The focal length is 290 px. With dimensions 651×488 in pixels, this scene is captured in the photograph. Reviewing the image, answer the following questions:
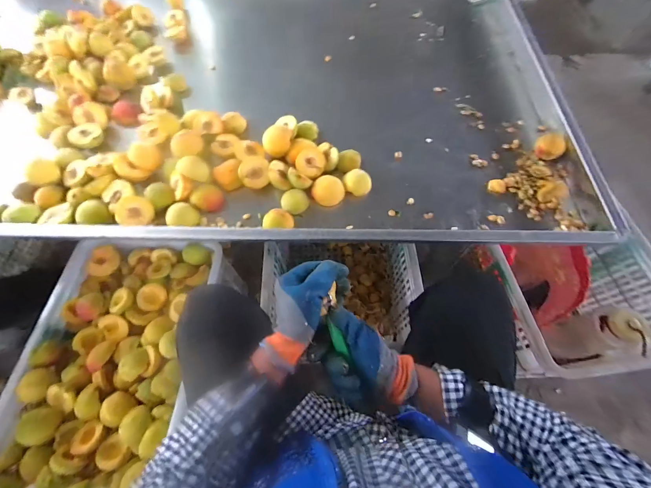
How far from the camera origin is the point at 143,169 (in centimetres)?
58.8

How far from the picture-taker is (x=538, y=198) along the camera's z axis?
57.7 centimetres

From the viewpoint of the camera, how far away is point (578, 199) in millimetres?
575

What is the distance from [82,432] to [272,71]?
1.326 meters

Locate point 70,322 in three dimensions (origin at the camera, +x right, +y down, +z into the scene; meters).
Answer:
(-0.566, 0.174, 0.647)

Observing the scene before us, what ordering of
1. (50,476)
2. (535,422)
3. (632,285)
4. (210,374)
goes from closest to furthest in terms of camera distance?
1. (535,422)
2. (210,374)
3. (50,476)
4. (632,285)

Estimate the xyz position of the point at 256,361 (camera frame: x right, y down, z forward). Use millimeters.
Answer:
(-82, 140, 346)

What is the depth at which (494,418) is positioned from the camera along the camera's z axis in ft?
1.080

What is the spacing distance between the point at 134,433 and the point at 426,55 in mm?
1183

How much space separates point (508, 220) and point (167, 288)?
74.8 cm

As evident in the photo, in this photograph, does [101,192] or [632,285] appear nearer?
[101,192]

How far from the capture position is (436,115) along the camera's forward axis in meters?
0.681

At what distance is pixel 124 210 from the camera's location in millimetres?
532

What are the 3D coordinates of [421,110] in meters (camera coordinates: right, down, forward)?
(0.228, -0.317, 0.688)

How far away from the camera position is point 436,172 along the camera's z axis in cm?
60.7

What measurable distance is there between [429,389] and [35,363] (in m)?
0.738

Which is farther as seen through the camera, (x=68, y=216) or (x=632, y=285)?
(x=632, y=285)

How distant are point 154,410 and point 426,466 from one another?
1.738ft

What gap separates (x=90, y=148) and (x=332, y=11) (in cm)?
96.0

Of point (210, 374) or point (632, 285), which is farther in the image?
point (632, 285)

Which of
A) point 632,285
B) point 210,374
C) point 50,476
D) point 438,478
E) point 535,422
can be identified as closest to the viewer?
point 438,478

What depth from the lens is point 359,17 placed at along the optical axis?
107.9cm

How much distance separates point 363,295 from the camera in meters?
0.847
